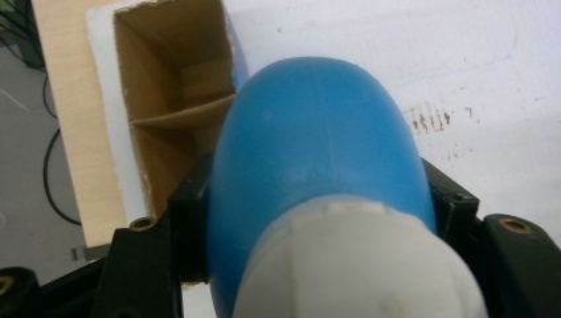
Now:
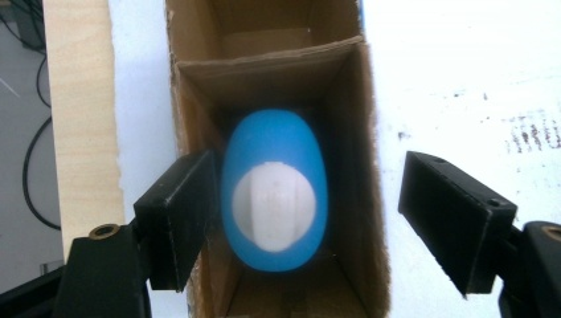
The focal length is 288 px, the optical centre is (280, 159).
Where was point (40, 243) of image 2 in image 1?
[66, 238]
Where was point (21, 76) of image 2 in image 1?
[29, 93]
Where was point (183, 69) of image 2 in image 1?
[136, 124]
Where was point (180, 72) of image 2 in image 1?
[135, 126]
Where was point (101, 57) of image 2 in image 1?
[92, 93]
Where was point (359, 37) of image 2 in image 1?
[234, 95]
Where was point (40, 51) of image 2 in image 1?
[41, 69]
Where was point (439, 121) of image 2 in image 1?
hidden
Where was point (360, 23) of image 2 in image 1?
[235, 86]
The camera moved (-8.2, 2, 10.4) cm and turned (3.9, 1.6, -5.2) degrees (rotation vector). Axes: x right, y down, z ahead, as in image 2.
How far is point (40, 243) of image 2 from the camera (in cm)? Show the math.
Same point in image 1: (66, 238)
Lens distortion: small
Corrected for the turn = (66, 238) rotated by (-3.9, -1.6, 5.2) degrees = (41, 240)
Shift in y = 240 - 243 = -3 px, too small to triangulate
Depth by eye ≈ 96.9 cm
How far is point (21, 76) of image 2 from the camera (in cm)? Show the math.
Same point in image 1: (29, 93)
Lens distortion: small
Corrected for the turn = (29, 93) rotated by (-3.9, -1.6, 5.2) degrees = (25, 89)
Shift in y = 89 - 76 = 13 px
Pixels from centre = 89 - 159 = -70 px
Depth = (focal length · move down - pixels from centre · move ahead) / shift = (288 · 2 - (-70) · 10.4) / 13 = (576 - (-728)) / 13 = 1304 / 13 = 100.3 cm
